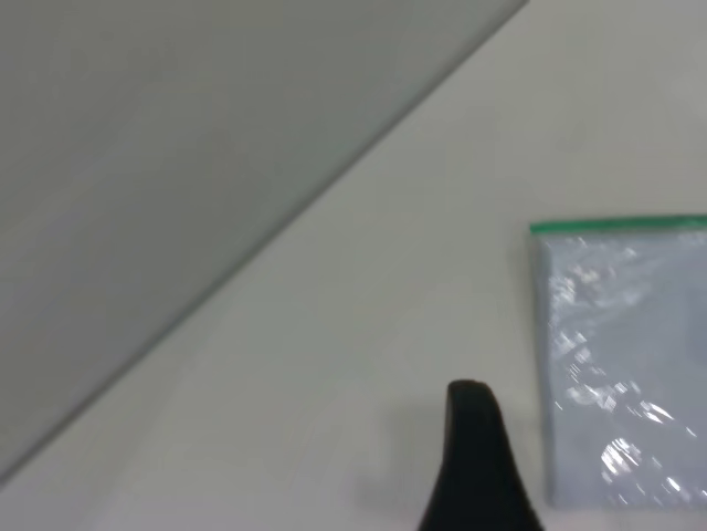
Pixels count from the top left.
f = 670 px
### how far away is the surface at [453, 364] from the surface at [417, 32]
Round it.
approx. 11 in

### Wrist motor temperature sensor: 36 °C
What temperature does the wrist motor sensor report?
The wrist motor sensor reports a temperature of 36 °C.

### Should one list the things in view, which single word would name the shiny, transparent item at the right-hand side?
Bag

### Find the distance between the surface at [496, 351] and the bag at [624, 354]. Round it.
approx. 4 in

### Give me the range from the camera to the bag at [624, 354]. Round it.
approx. 22 in

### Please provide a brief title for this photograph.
Clear Bag on Pale Surface

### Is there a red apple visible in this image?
No, there is no red apple visible in the image.

